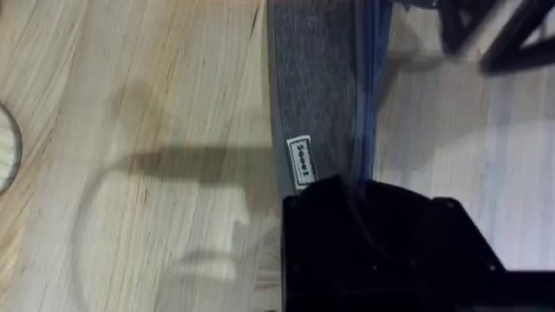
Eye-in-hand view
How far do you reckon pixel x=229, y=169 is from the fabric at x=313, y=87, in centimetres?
9.8 centimeters

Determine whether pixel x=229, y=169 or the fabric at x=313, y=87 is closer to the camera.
The fabric at x=313, y=87

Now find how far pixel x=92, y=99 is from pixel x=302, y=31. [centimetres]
17.6 centimeters

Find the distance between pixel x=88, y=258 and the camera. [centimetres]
24.6 centimeters

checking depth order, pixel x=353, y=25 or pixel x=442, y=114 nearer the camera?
Pixel x=353, y=25

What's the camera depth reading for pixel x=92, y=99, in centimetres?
25.7 centimeters

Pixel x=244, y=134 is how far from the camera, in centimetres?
26.7 centimeters

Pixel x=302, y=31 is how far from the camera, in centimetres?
22.3 centimeters

